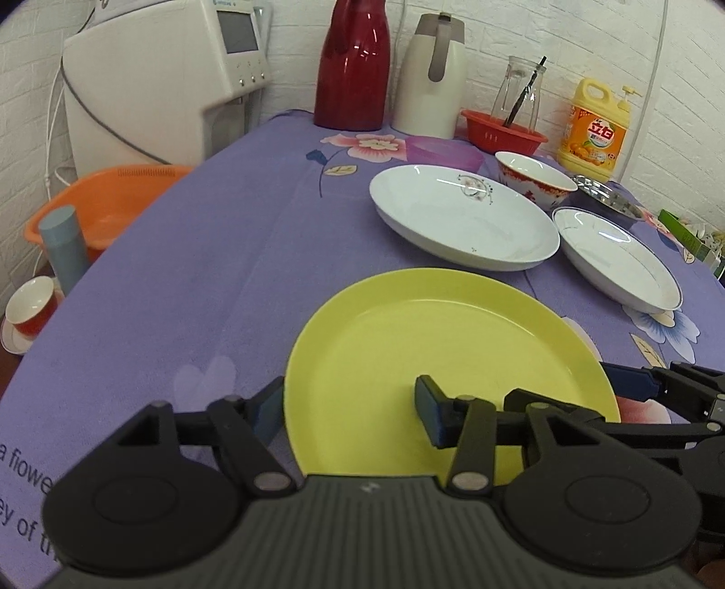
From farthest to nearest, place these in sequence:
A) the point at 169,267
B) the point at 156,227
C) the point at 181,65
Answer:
the point at 181,65 > the point at 156,227 > the point at 169,267

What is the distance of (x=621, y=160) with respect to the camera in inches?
26.97

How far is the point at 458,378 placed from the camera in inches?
6.64

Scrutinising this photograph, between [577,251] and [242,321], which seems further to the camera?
[577,251]

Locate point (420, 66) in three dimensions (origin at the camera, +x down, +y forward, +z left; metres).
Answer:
(-0.421, 0.498, -0.083)

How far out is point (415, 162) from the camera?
0.373m

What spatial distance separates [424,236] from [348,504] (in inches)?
7.99

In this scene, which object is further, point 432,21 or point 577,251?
point 432,21

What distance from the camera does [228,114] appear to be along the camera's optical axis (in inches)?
23.18

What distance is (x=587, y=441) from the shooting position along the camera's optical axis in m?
0.071

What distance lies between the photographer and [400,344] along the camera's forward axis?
0.178 m

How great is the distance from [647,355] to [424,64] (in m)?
0.560

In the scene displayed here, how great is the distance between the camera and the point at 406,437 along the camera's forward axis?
5.57 inches

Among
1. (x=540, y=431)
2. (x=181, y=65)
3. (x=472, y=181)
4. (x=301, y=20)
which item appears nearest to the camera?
(x=540, y=431)

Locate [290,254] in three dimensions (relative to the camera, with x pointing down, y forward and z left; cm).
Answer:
(-3.4, 24.4, 6.2)

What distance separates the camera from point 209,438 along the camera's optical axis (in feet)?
0.286

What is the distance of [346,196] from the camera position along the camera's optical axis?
330mm

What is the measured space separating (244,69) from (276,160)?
1.009 feet

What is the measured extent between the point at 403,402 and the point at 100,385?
0.166 m

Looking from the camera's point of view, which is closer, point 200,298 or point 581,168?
point 200,298

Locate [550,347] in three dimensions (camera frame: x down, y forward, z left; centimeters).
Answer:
(2.8, 18.5, -10.7)

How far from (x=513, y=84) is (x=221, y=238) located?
58.6 cm

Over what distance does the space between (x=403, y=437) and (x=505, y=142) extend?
0.588 metres
